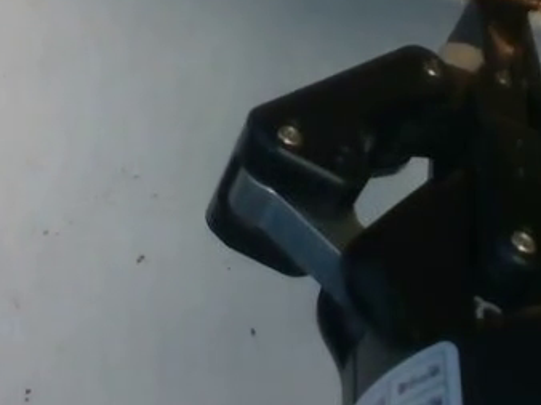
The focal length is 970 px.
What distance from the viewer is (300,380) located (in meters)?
0.43

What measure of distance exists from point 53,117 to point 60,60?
0.02 metres

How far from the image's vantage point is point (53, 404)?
1.431 ft

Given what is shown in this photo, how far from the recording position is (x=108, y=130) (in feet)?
1.31

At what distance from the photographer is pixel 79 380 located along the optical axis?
17.03 inches

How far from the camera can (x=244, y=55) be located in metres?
0.39

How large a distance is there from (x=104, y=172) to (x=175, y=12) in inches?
2.82

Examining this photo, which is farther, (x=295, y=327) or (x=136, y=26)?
(x=295, y=327)

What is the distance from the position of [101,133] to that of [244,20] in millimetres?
74

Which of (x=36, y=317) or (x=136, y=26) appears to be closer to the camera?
(x=136, y=26)

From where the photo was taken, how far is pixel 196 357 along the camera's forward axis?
42.8cm

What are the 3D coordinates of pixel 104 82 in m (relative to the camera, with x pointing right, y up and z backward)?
(-0.065, 0.048, -0.393)

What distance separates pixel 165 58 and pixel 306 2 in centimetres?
6.0

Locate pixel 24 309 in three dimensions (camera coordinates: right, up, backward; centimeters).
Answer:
(-10.2, -4.5, -42.3)

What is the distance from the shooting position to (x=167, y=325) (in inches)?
16.69

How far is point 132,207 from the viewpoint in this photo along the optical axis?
0.41 meters

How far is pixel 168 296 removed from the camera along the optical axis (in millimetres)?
420

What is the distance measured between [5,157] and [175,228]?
0.07 meters

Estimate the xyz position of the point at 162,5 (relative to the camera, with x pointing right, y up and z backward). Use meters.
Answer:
(-0.042, 0.077, -0.383)

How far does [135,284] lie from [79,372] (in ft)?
0.16
